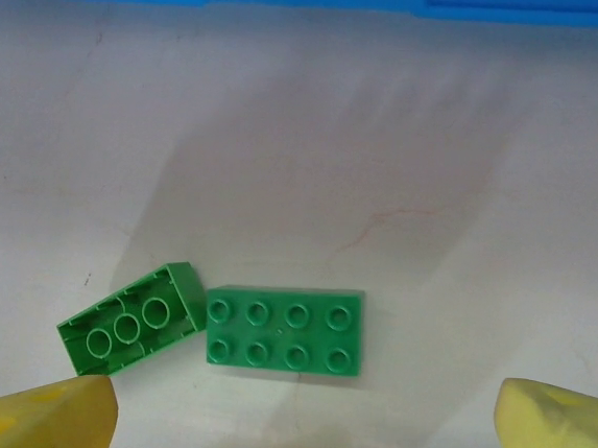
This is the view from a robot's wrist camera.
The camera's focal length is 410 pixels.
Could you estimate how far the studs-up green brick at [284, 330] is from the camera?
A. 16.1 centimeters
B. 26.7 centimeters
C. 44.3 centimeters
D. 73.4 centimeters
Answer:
A
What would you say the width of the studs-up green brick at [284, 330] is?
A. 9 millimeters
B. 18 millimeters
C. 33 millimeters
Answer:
C
